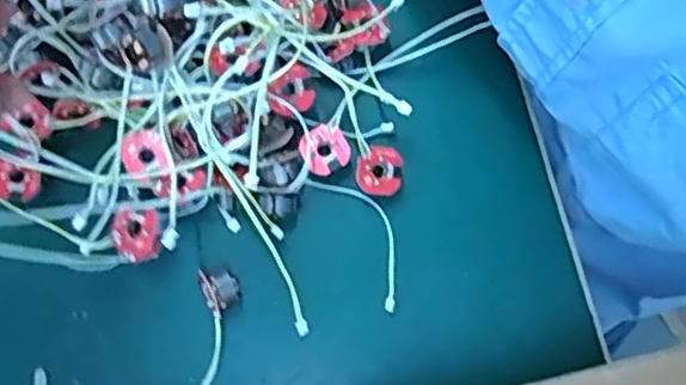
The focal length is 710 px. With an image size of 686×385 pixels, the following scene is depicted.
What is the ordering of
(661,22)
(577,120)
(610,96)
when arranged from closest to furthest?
(661,22) → (610,96) → (577,120)

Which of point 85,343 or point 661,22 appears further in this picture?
point 85,343

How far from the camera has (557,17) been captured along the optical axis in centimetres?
23.4

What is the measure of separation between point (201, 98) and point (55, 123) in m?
0.068

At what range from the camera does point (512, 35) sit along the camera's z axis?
269 mm

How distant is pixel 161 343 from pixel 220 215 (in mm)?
57

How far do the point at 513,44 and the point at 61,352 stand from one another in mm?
217

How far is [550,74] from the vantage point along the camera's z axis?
0.258 metres

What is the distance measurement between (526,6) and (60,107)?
18.9 cm

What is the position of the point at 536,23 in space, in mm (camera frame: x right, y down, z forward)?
(68, -59, 249)

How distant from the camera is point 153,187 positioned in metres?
0.287

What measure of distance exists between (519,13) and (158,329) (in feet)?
0.613

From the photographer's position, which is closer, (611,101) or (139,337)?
(611,101)

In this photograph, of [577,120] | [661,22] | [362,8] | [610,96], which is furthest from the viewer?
[362,8]

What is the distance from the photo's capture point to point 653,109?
22.4cm

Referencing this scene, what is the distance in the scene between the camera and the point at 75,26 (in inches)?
10.79

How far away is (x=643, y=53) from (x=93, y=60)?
0.663 ft

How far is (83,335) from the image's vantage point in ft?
0.946

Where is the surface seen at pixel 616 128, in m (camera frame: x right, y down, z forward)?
(0.095, -0.022, 0.245)

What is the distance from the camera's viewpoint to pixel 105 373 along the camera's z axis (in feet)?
0.940

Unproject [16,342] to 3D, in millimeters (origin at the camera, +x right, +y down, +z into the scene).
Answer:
(-131, 60, 285)

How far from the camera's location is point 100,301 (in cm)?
29.0
